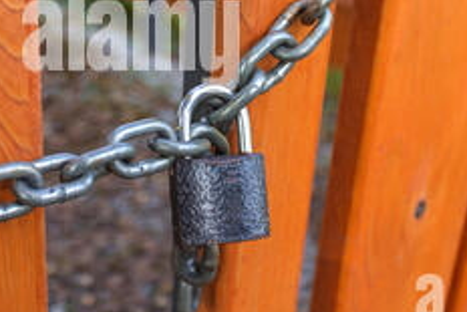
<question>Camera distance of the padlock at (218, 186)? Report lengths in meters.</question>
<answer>That's 0.626 meters.</answer>
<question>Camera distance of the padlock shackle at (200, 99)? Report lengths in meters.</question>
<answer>That's 0.630 meters.</answer>
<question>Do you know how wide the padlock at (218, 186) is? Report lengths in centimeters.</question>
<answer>It's about 4.9 centimeters across.</answer>
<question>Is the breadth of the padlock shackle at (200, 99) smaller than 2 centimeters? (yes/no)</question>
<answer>No</answer>
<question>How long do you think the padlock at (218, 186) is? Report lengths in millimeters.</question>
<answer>82 millimeters.</answer>
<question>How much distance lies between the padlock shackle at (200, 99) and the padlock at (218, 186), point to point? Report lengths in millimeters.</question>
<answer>Around 46 millimeters.</answer>
